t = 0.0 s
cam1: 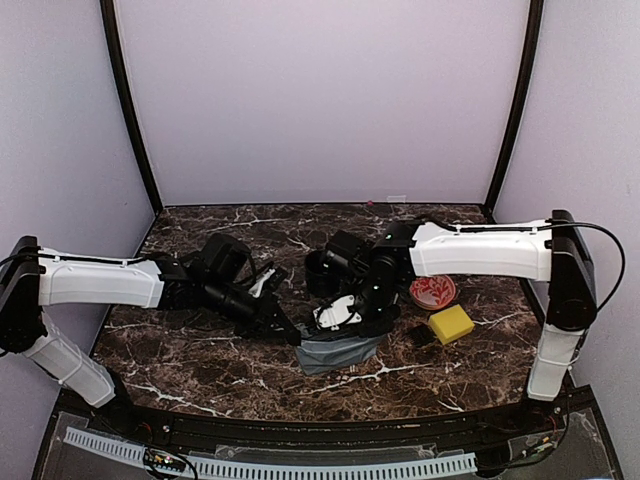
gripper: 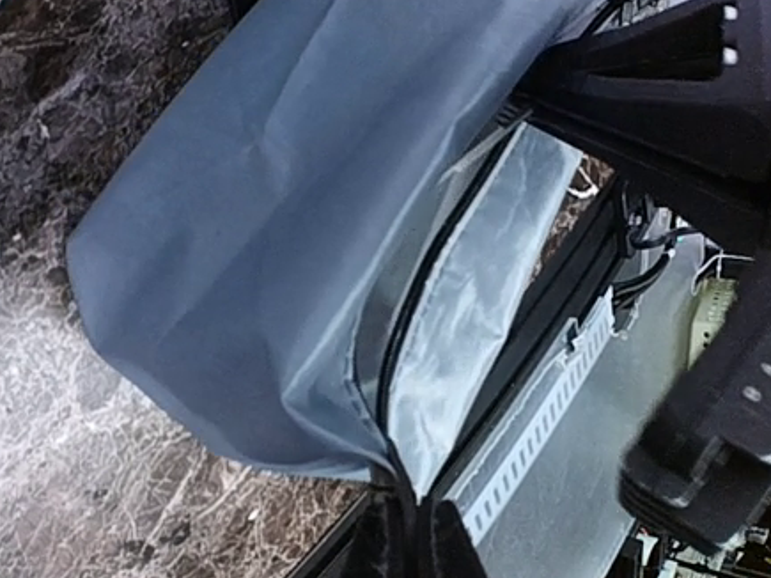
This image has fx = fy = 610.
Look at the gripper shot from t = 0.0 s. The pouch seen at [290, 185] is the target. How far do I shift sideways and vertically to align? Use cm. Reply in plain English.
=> Needs 2.3 centimeters left and 4.5 centimeters up to point at the pouch seen at [290, 185].
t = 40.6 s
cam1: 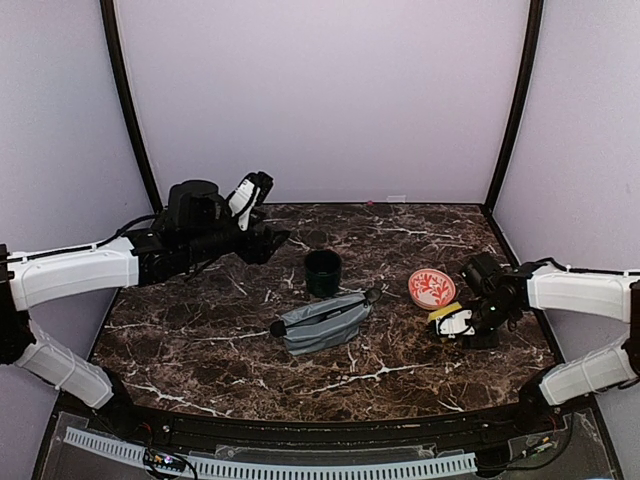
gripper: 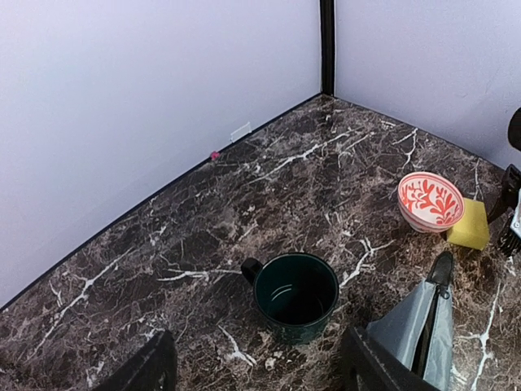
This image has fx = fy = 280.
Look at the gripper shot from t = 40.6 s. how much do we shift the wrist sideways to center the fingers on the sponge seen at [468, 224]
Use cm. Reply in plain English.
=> About 33.4 centimeters right.
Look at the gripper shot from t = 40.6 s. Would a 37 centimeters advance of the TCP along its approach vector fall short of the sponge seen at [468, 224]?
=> no
